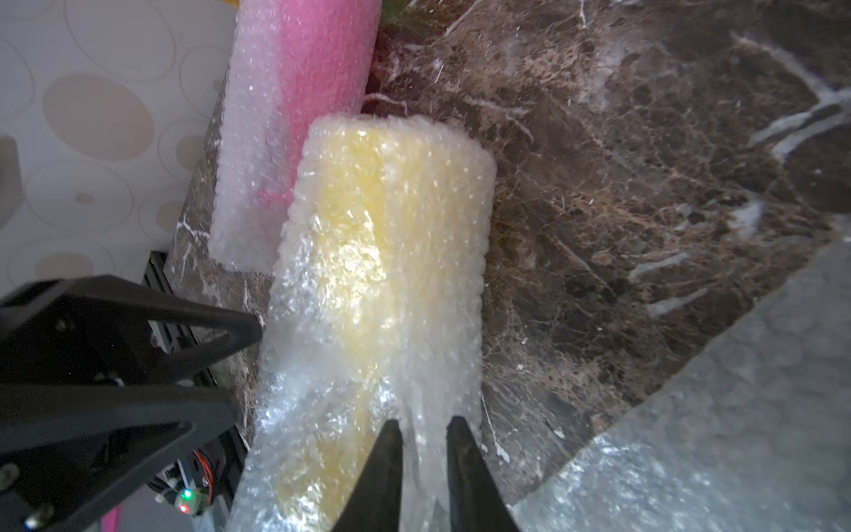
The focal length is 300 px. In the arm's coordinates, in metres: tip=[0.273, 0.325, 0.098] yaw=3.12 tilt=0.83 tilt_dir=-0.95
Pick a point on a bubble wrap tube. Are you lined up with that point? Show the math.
Bubble wrap tube: at (370, 353)
Going straight down, the gripper lands at: (510, 386)
Gap right in the picture ≈ -0.037 m
Gap up in the picture ≈ 0.020 m
Picture right, in the arm's axes = (cos(yaw), sin(yaw)) = (cos(3.12), sin(3.12)) = (-1.000, 0.022)
Picture up, in the arm's axes = (-sin(yaw), cos(yaw)) = (-0.022, -1.000)
Move = gap right × picture right + gap up × picture up = -0.037 × (-1.000, 0.022) + 0.020 × (-0.022, -1.000) = (0.037, -0.021) m
New position = tip + move = (0.273, 0.325) + (0.037, -0.021) = (0.310, 0.304) m
Distance to move = √(0.037² + (-0.021)²) = 0.043 m
Lined up (within 0.02 m)? 0.043 ≥ 0.02, so no
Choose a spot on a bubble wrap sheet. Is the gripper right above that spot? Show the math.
Bubble wrap sheet: at (731, 453)
Going straight down, the gripper lands at: (510, 386)
Gap right in the picture ≈ 0.086 m
Gap up in the picture ≈ -0.013 m
Picture right, in the arm's axes = (cos(yaw), sin(yaw)) = (cos(3.12), sin(3.12)) = (-1.000, 0.022)
Picture up, in the arm's axes = (-sin(yaw), cos(yaw)) = (-0.022, -1.000)
Move = gap right × picture right + gap up × picture up = 0.086 × (-1.000, 0.022) + (-0.013) × (-0.022, -1.000) = (-0.086, 0.015) m
New position = tip + move = (0.273, 0.325) + (-0.086, 0.015) = (0.187, 0.340) m
Distance to move = √((-0.086)² + 0.015²) = 0.087 m
Lined up (within 0.02 m)? 0.087 ≥ 0.02, so no
